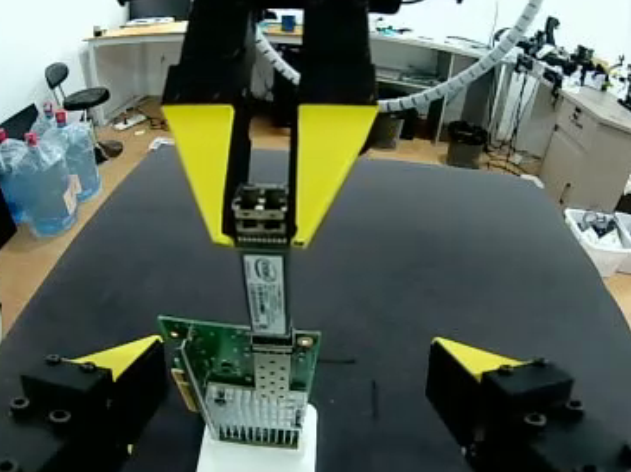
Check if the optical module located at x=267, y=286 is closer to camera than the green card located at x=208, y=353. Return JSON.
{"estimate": true}
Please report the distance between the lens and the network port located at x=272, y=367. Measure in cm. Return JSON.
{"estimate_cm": 14.9}
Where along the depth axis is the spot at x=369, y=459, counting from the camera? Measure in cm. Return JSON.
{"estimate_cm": 22.7}
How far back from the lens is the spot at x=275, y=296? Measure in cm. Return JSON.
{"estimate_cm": 12.3}
